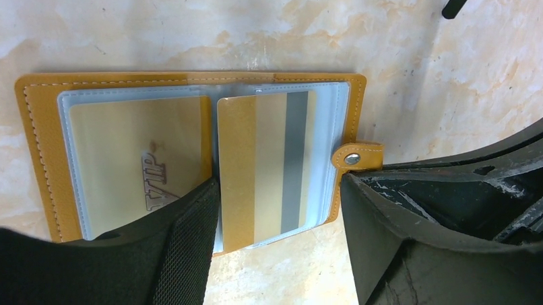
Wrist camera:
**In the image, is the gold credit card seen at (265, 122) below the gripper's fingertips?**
No

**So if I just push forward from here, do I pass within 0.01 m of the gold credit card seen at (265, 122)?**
No

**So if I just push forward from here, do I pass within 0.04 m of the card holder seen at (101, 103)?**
No

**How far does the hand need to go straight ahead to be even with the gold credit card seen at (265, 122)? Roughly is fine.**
0.02 m

